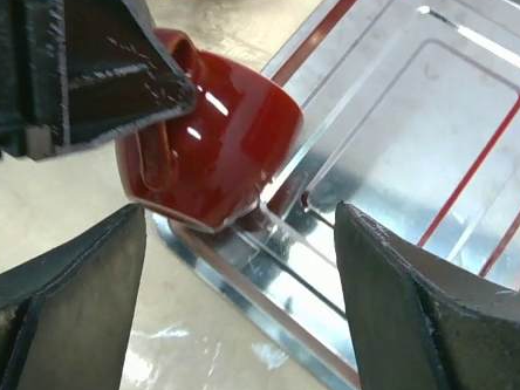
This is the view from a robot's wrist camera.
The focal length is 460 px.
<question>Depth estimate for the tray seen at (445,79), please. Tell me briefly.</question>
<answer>I'd say 14.2 inches.</answer>
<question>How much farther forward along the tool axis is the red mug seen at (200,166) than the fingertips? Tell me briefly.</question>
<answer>Looks like 2.5 inches.</answer>
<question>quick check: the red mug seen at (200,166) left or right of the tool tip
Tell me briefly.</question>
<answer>I'm going with left.</answer>
